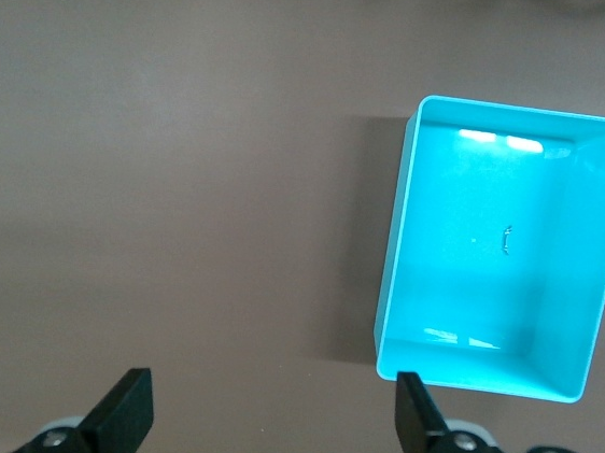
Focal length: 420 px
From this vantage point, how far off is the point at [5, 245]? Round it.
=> Approximately 0.58 m
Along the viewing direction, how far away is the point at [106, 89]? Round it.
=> Approximately 0.55 m
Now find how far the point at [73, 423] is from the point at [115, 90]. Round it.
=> Approximately 0.48 m
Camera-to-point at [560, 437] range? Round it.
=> Approximately 0.59 m
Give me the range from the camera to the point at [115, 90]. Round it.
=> Approximately 0.55 m
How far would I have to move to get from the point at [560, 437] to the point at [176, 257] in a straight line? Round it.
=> Approximately 0.60 m
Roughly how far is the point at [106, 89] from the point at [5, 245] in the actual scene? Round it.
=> Approximately 0.26 m
